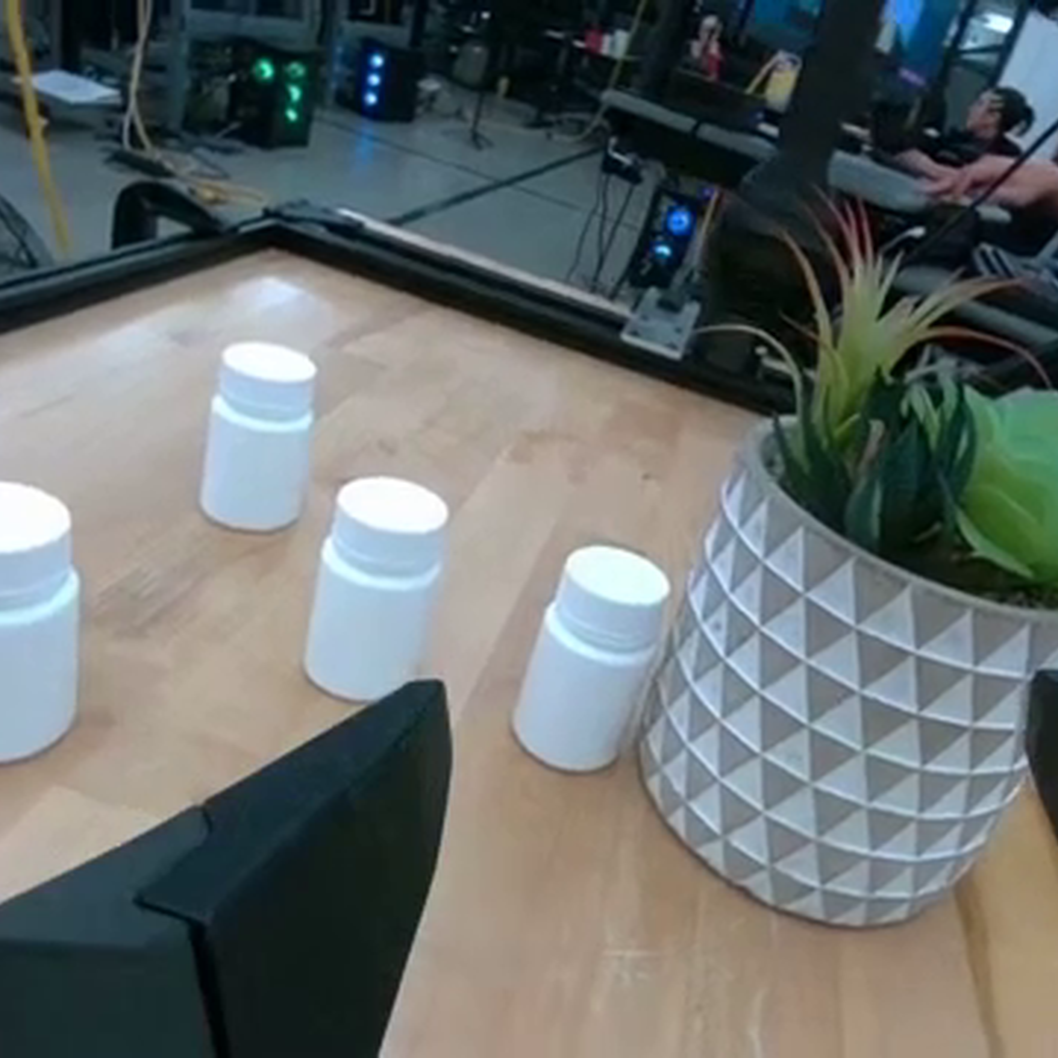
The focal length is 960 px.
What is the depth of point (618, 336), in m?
0.747
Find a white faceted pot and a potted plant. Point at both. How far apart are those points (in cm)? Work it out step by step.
White faceted pot: pixel (836, 700), depth ≈ 26.9 cm
Potted plant: pixel (936, 545), depth ≈ 25.8 cm
Gap across the image ≈ 5.1 cm
Depth gap = 26.9 - 25.8 = 1.1 cm
Distance = √(gap across the image² + depth gap²) = √(5.1² + 1.1²) = 5.2 cm
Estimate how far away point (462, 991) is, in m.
0.248
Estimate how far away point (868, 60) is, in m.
0.655
